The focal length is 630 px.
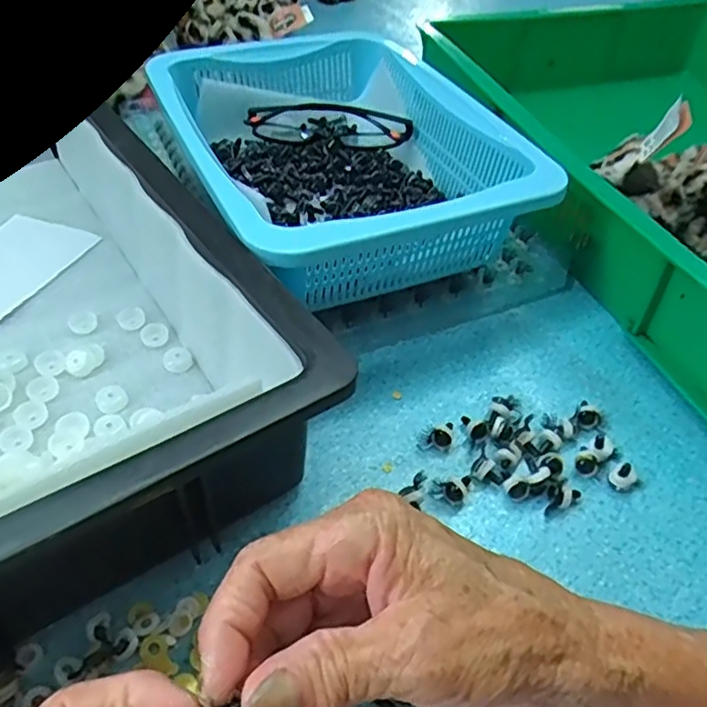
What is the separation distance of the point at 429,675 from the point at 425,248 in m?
0.262

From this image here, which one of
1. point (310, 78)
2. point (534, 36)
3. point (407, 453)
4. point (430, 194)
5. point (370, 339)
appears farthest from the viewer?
point (534, 36)

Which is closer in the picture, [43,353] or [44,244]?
[43,353]

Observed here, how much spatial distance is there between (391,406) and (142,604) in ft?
0.553

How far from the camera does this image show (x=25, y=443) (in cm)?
32.9

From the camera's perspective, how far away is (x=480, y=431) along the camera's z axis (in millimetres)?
355

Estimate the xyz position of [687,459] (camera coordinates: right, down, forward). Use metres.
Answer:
(0.189, 0.060, 0.357)

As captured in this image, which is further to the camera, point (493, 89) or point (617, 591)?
point (493, 89)

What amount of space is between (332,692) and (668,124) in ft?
1.320

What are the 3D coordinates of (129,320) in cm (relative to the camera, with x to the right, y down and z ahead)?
(-14.1, -2.1, 39.6)

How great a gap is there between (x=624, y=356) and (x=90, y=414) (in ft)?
1.078

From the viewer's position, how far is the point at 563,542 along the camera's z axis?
1.042 feet

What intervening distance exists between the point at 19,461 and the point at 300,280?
175mm

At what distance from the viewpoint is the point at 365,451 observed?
351mm

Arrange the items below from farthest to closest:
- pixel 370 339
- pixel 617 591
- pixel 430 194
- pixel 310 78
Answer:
pixel 310 78 > pixel 430 194 > pixel 370 339 > pixel 617 591

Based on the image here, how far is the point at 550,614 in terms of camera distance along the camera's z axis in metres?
0.198

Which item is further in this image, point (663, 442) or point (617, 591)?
point (663, 442)

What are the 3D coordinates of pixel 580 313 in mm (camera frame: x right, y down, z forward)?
(158, -28, 439)

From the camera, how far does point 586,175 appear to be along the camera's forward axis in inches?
16.04

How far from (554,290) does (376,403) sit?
0.559 ft

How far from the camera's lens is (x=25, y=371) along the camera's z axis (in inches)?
14.24

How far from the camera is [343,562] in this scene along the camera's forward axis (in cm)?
20.4

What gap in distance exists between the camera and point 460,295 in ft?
1.455
